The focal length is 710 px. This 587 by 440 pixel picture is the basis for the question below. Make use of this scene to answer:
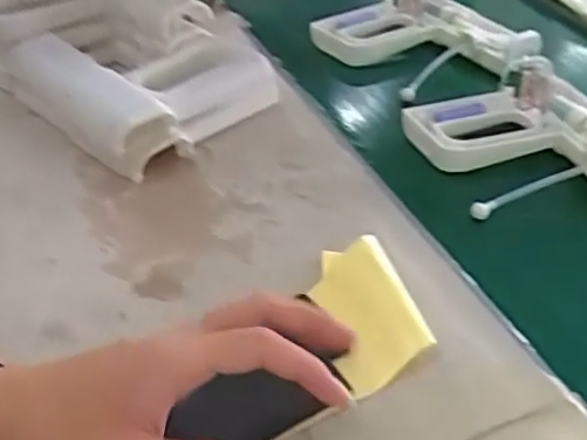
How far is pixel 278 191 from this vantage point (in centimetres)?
61.0

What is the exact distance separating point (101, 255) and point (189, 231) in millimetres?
73

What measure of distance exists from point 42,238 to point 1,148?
14.1 cm

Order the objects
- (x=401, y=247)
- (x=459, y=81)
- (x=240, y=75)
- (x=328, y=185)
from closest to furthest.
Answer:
(x=401, y=247) → (x=328, y=185) → (x=240, y=75) → (x=459, y=81)

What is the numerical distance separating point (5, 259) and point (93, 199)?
0.302ft

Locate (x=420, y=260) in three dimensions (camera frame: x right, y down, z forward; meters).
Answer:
(0.099, 0.032, 0.550)

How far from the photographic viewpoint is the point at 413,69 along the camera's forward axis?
83.7 cm

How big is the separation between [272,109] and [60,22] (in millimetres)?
228

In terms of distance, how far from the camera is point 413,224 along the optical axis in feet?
1.913

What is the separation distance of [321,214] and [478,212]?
0.141 m

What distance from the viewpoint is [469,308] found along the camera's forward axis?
513 mm

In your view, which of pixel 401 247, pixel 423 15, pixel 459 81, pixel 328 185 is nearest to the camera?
pixel 401 247

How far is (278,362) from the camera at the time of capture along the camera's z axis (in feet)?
1.058

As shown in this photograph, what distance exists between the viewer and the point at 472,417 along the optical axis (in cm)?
44.4

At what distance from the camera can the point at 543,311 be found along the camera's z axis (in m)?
0.614

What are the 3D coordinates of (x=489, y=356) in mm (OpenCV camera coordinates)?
(135, 94, 482)

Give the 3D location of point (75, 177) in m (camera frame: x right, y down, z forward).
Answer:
(-0.196, -0.038, 0.649)

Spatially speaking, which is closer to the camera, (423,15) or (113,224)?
(113,224)

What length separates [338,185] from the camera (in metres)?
0.619

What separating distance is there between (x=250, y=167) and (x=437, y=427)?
311mm

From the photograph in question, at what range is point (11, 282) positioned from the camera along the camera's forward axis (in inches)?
21.71

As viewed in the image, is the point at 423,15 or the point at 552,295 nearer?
the point at 552,295

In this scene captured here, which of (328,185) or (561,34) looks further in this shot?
(561,34)
